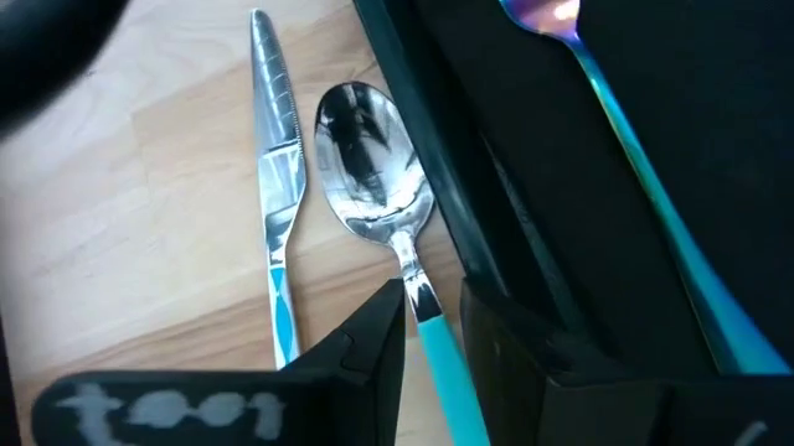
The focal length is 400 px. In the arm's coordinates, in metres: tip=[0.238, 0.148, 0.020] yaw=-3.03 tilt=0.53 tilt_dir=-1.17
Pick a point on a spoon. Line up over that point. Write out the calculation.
Spoon: pixel (379, 193)
Where the gripper would land: (443, 294)
Error right in the picture ≈ -0.022 m
Error up in the picture ≈ 0.036 m
Picture right, in the arm's axes = (cos(yaw), sin(yaw)) = (cos(-3.03), sin(-3.03)) = (-0.994, -0.111)
Picture up, in the arm's axes = (-sin(yaw), cos(yaw)) = (0.111, -0.994)
Move = error right × picture right + error up × picture up = -0.022 × (-0.994, -0.111) + 0.036 × (0.111, -0.994) = (0.026, -0.033) m
Goal = tip + move = (0.238, 0.148) + (0.026, -0.033) = (0.264, 0.115) m
Length of the move = √(0.026² + (-0.033)²) = 0.042 m
Lined up to begin with (within 0.02 m)? 0.042 ≥ 0.02, so no
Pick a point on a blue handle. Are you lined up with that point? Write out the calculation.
Blue handle: pixel (448, 366)
Where the gripper would land: (443, 294)
Error right in the picture ≈ 0.000 m
Error up in the picture ≈ -0.023 m
Picture right, in the arm's axes = (cos(yaw), sin(yaw)) = (cos(-3.03), sin(-3.03)) = (-0.994, -0.111)
Picture up, in the arm's axes = (-sin(yaw), cos(yaw)) = (0.111, -0.994)
Move = error right × picture right + error up × picture up = 0.000 × (-0.994, -0.111) + (-0.023) × (0.111, -0.994) = (-0.003, 0.023) m
Goal = tip + move = (0.238, 0.148) + (-0.003, 0.023) = (0.235, 0.171) m
Length of the move = √((-0.003)² + 0.023²) = 0.023 m
Lined up (within 0.02 m)? 0.023 ≥ 0.02, so no
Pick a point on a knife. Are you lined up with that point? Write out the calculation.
Knife: pixel (279, 141)
Where the gripper would land: (443, 294)
Error right in the picture ≈ -0.064 m
Error up in the picture ≈ 0.059 m
Picture right, in the arm's axes = (cos(yaw), sin(yaw)) = (cos(-3.03), sin(-3.03)) = (-0.994, -0.111)
Picture up, in the arm's axes = (-sin(yaw), cos(yaw)) = (0.111, -0.994)
Move = error right × picture right + error up × picture up = -0.064 × (-0.994, -0.111) + 0.059 × (0.111, -0.994) = (0.070, -0.052) m
Goal = tip + move = (0.238, 0.148) + (0.070, -0.052) = (0.308, 0.096) m
Length of the move = √(0.070² + (-0.052)²) = 0.087 m
Lined up (within 0.02 m)? 0.087 ≥ 0.02, so no
